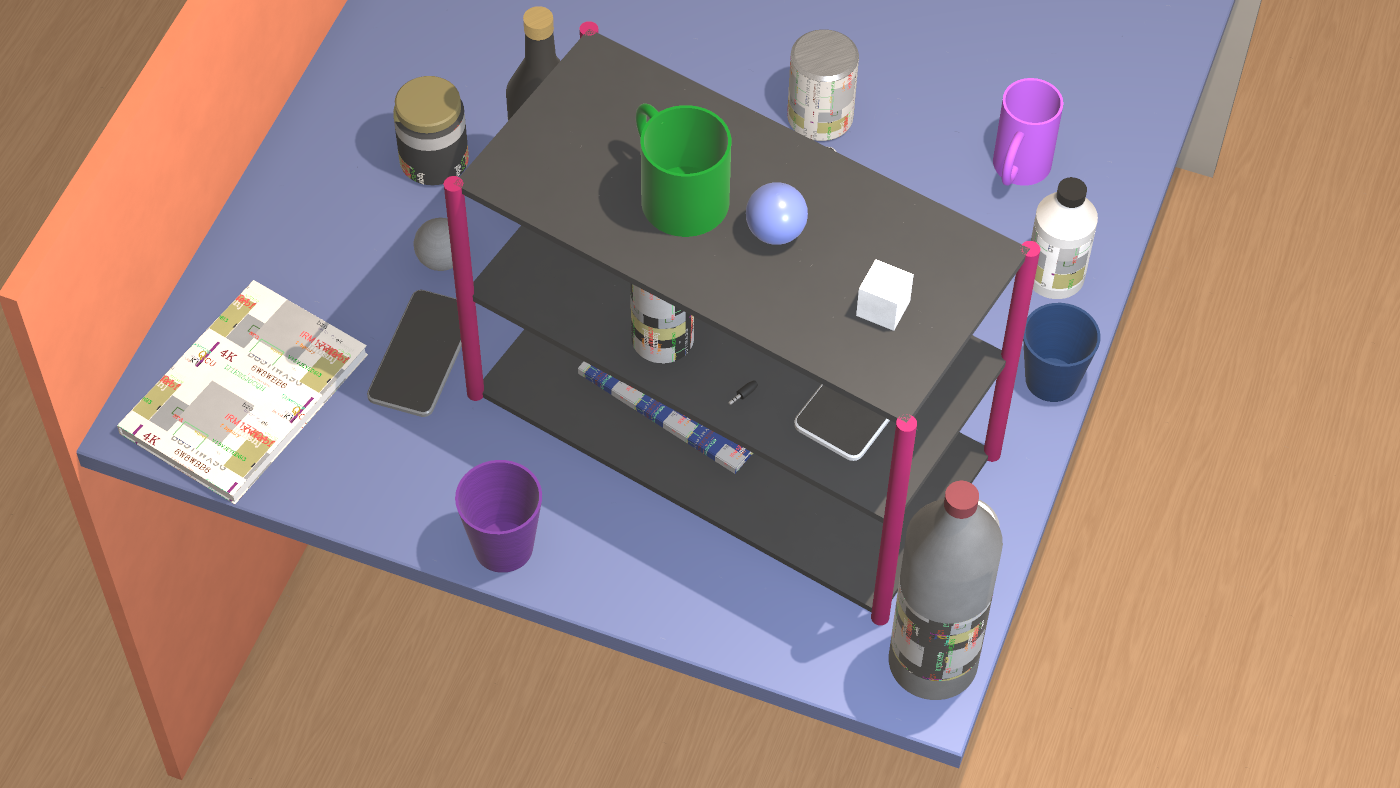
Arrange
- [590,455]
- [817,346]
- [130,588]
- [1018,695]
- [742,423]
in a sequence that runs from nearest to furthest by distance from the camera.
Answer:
[817,346] < [742,423] < [590,455] < [130,588] < [1018,695]

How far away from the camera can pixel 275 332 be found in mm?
2843

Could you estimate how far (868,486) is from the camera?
255.3 centimetres

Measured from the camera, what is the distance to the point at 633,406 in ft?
9.189

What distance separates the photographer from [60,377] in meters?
2.688

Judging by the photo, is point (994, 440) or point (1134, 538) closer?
point (994, 440)

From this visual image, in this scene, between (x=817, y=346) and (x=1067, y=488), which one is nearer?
(x=817, y=346)

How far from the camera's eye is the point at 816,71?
2.926 metres

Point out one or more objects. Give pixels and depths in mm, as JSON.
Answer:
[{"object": "phone", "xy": [419, 355], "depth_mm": 2840}, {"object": "mug", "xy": [1027, 131], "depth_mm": 2905}]

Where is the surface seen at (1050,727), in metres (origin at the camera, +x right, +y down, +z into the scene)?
(0.447, 0.426, 3.463)

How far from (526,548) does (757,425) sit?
27.2cm

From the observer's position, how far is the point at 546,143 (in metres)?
2.555

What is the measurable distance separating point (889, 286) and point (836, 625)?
0.418 m

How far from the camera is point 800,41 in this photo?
116.10 inches

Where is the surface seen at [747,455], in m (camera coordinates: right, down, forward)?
(0.049, 0.063, 2.771)

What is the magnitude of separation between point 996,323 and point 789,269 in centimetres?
46.7

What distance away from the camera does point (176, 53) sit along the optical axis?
8.903 feet

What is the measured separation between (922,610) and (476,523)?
0.482 meters
